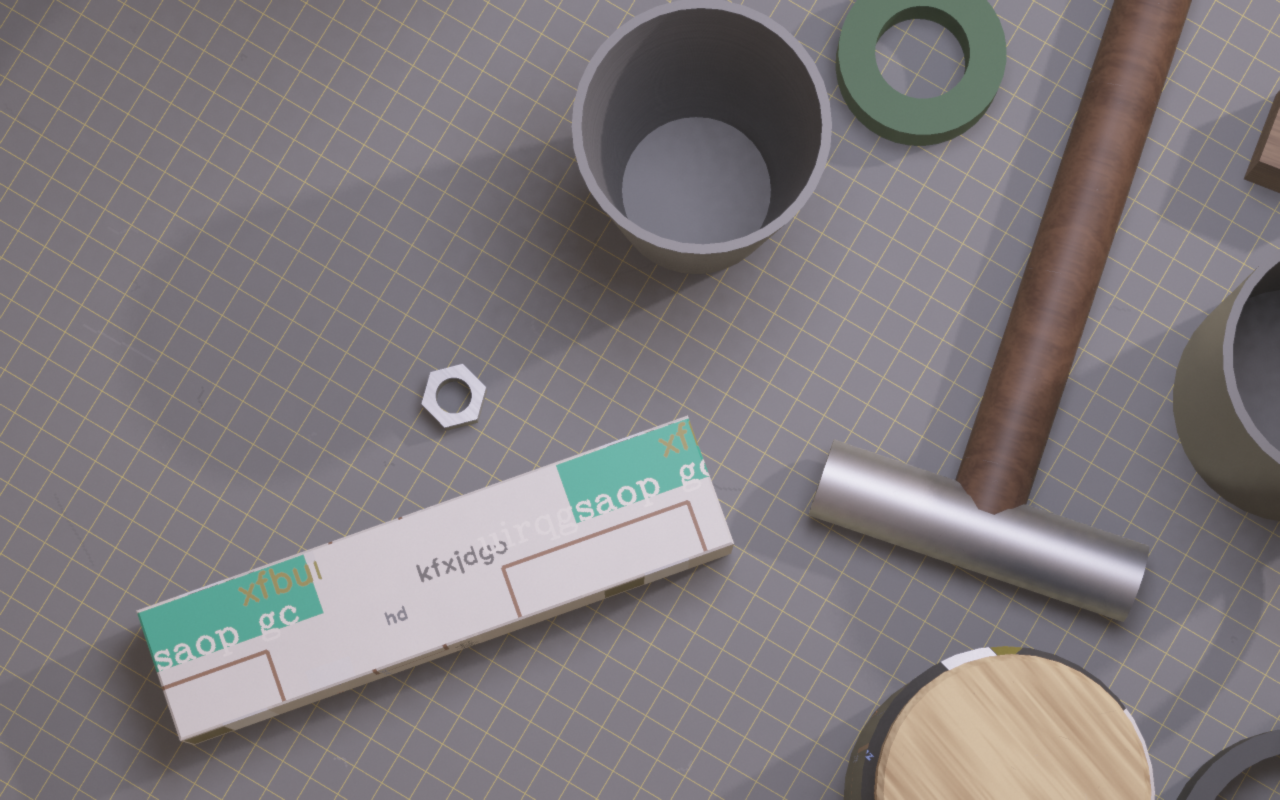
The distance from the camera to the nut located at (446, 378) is 119 centimetres.
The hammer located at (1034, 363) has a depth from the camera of 118 centimetres.
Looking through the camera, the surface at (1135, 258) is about 121 centimetres away.
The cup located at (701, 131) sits 121 centimetres from the camera.
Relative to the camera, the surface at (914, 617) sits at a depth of 119 centimetres.
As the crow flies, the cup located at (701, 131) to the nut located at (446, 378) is 12 centimetres.
